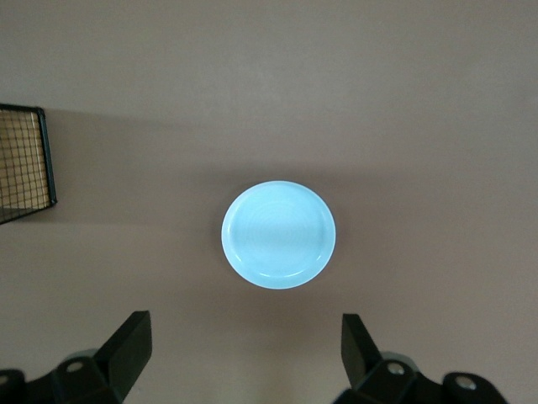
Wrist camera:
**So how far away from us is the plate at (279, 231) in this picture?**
53.9 cm

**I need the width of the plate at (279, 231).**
18.5 cm

